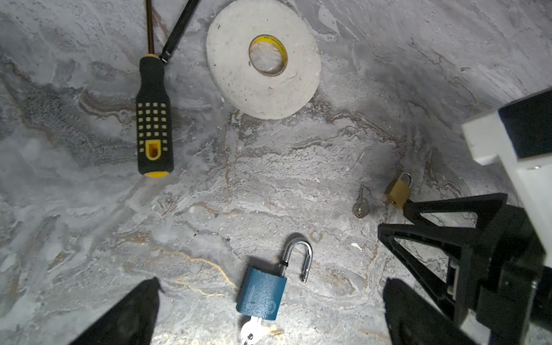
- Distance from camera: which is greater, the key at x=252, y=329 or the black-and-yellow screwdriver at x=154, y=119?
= key
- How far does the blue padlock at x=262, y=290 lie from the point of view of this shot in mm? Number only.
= 205
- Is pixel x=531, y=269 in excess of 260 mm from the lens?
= no
